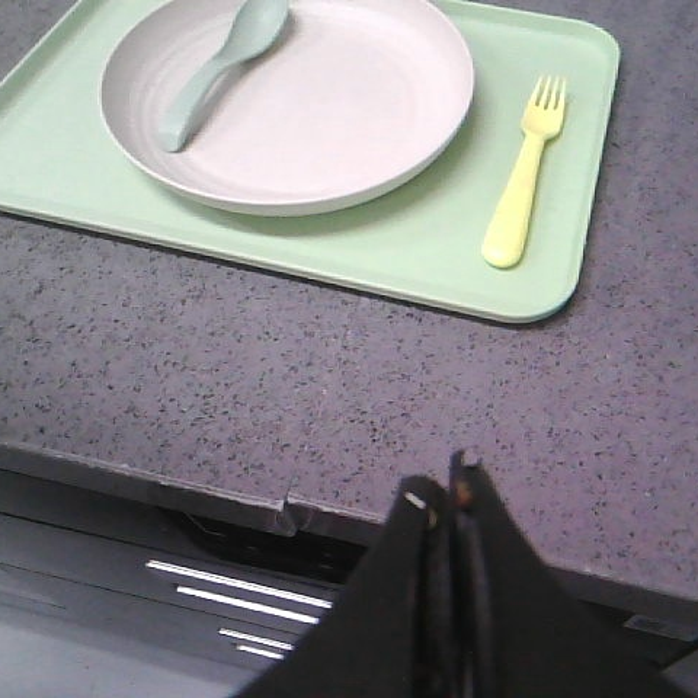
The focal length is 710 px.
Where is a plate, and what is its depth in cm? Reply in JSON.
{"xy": [358, 98], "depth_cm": 46.7}
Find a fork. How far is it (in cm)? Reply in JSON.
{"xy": [543, 119], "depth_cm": 45.8}
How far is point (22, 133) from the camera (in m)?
0.44
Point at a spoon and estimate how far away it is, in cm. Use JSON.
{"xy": [258, 22], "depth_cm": 48.6}
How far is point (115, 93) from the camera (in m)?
0.43
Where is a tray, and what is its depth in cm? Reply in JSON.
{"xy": [48, 163], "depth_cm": 42.8}
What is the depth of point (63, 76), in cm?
47.4
